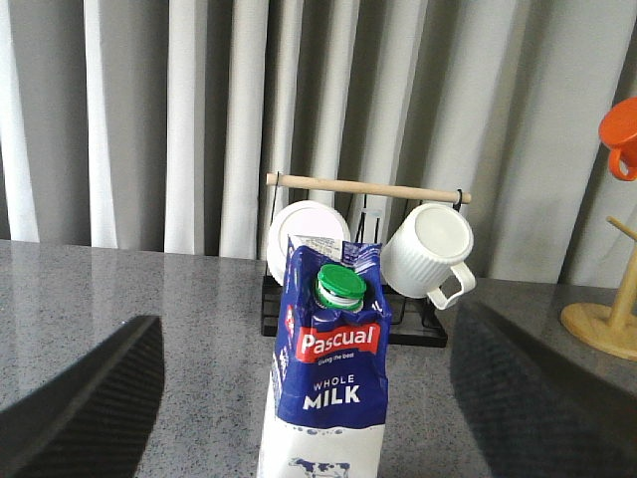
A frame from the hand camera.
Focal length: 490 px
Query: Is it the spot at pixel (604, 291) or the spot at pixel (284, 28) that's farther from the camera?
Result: the spot at pixel (604, 291)
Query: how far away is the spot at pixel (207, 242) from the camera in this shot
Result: 0.753 m
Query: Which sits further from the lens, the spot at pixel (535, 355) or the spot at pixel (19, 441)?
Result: the spot at pixel (535, 355)
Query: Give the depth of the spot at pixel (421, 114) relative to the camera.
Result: 0.730 m
